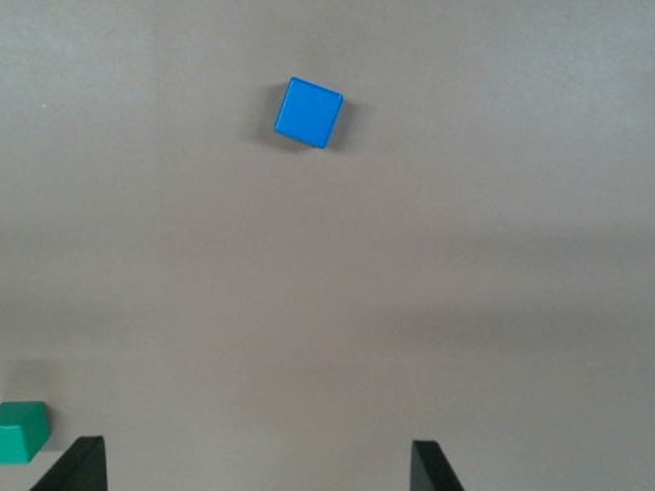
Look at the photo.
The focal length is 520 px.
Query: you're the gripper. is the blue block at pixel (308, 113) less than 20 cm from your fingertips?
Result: no
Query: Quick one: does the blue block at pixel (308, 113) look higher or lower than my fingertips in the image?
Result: higher
